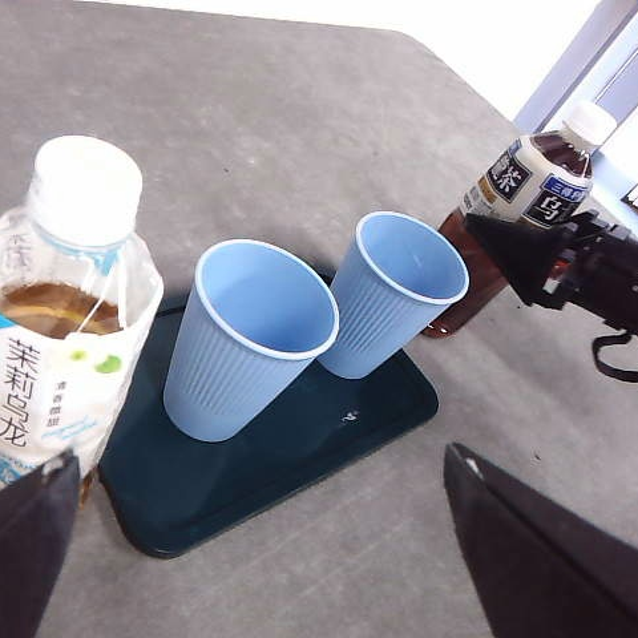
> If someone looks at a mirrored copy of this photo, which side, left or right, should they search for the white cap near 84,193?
Right
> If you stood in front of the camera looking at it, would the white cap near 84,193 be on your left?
No
